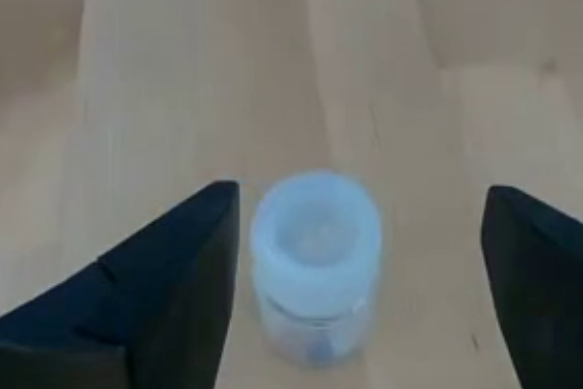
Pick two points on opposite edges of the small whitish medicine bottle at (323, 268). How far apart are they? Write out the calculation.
Real size ≈ 3.1 cm
Opposite edges: (253, 268), (379, 268)
Apparent size = 379 - 253 = 126 px
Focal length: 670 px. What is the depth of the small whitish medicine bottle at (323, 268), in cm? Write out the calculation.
Depth = focal length · real size / apparent size = 670 · 3.1 / 126 = 16.5 cm
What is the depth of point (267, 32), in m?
0.28
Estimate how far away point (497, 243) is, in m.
0.10
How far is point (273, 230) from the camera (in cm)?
16.3
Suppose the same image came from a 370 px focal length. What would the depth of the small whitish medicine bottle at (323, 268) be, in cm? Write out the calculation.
Depth = focal length · real size / apparent size = 370 · 3.1 / 126 = 9.1 cm
